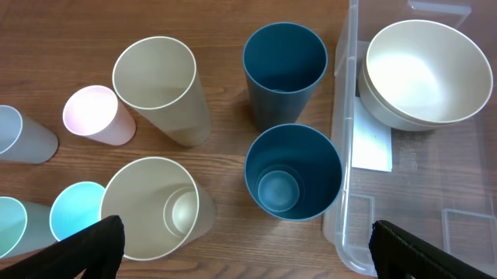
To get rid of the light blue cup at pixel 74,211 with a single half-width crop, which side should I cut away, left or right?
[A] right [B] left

B

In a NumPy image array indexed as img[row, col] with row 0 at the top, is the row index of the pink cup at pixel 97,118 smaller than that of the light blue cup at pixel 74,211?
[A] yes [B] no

A

